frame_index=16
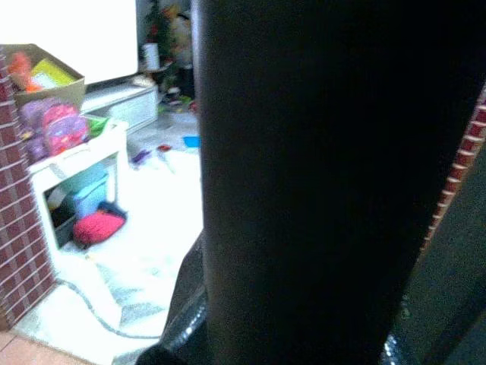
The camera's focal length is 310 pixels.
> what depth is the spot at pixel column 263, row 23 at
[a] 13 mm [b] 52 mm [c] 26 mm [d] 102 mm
[b]
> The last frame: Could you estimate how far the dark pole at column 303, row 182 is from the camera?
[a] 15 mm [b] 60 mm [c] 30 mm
[b]
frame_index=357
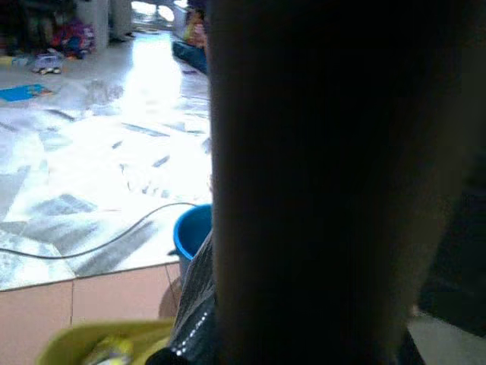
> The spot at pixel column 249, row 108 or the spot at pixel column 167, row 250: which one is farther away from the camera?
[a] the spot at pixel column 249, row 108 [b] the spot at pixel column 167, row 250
[b]
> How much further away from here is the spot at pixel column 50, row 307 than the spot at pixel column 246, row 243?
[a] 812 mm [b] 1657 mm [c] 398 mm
[a]
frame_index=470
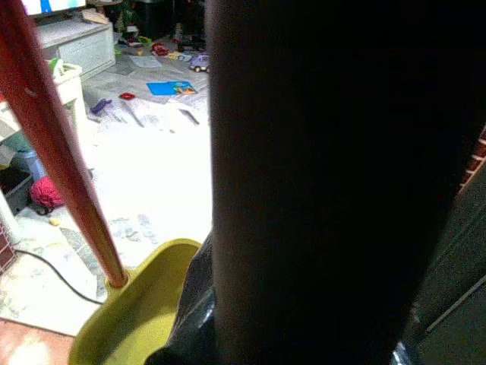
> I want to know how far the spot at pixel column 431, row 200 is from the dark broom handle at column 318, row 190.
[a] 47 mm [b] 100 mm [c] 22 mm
[c]
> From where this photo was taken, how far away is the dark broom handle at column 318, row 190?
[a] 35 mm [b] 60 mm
[b]
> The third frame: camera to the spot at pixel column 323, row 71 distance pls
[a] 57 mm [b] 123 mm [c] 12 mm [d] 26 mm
[a]
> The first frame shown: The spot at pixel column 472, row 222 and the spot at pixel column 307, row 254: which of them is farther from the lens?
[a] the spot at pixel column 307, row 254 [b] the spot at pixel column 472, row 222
[b]
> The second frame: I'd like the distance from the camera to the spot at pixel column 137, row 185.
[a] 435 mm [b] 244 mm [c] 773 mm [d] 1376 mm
[d]
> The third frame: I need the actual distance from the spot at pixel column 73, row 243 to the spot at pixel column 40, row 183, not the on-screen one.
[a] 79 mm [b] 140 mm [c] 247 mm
[c]
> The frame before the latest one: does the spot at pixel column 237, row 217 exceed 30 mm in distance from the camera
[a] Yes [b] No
[a]
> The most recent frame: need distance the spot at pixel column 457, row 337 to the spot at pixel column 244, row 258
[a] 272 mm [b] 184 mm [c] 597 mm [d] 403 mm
[c]
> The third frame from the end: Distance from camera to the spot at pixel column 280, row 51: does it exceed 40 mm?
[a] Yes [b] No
[a]
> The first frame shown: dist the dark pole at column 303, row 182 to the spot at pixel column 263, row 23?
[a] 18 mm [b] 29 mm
[b]
